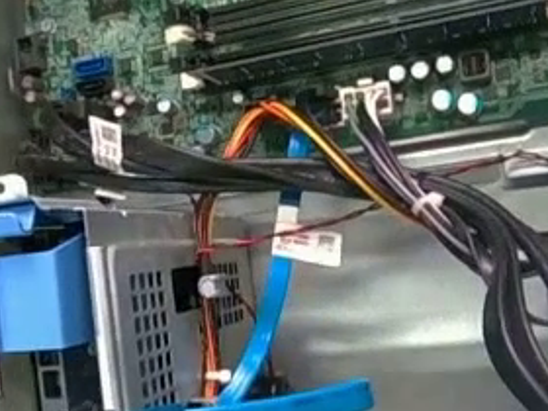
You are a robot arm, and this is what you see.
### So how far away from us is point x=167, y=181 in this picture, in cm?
It's 27.8 cm away.

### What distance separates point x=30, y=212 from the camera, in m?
Depth: 0.205 m.

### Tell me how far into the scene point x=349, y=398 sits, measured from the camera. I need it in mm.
Point x=349, y=398 sits about 192 mm away.

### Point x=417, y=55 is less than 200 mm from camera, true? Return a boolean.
false

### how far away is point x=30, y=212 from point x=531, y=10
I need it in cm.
Estimated: 19.1 cm.

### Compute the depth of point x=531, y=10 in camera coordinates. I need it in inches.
Estimated at 11.4 in.

